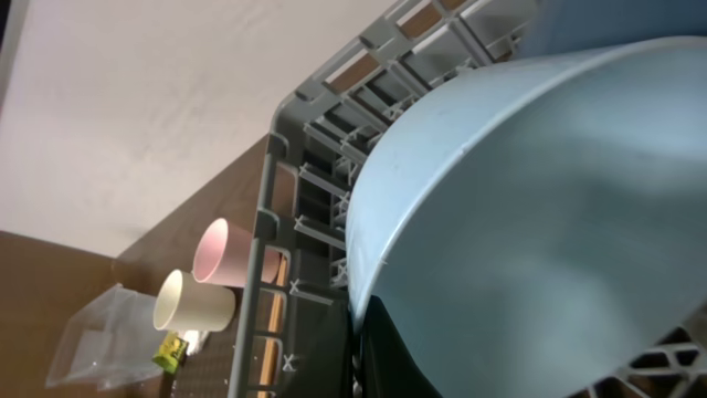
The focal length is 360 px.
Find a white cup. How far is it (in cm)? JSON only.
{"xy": [194, 305], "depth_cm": 44.7}
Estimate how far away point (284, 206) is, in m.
0.39
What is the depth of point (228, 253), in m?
0.40
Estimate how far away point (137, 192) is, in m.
0.84
